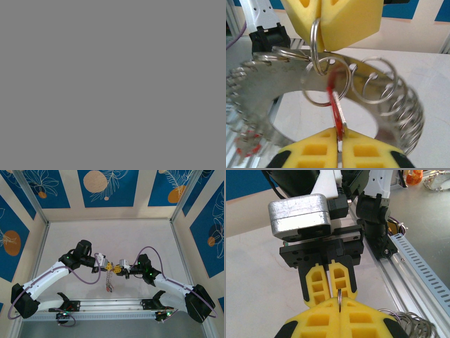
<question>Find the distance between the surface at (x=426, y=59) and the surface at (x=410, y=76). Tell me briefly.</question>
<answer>About 0.193 meters, straight-line.</answer>
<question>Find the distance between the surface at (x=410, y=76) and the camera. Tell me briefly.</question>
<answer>Somewhere near 0.505 meters.</answer>
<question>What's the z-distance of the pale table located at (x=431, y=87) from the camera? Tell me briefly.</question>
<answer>0.462 meters, roughly.</answer>
